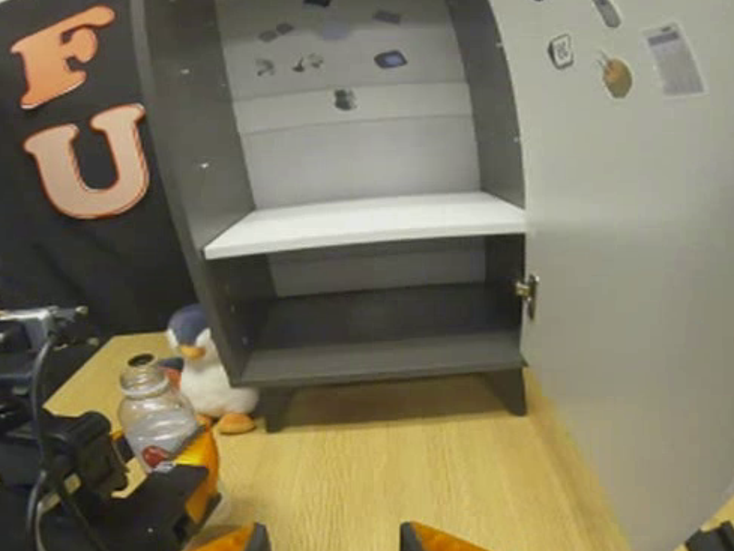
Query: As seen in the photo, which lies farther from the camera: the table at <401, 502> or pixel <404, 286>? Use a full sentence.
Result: Out of the table at <401, 502> and pixel <404, 286>, the one further from the camera is pixel <404, 286>.
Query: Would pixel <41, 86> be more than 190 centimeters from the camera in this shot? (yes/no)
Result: no
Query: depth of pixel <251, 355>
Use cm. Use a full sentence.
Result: The z-distance from the camera to pixel <251, 355> is 69.3 centimeters.
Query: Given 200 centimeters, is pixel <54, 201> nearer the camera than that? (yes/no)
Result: yes
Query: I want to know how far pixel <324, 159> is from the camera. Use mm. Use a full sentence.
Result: Seen from the camera, pixel <324, 159> lies at a depth of 813 millimeters.
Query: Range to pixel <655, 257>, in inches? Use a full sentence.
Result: In camera coordinates, pixel <655, 257> has a depth of 10.9 inches.
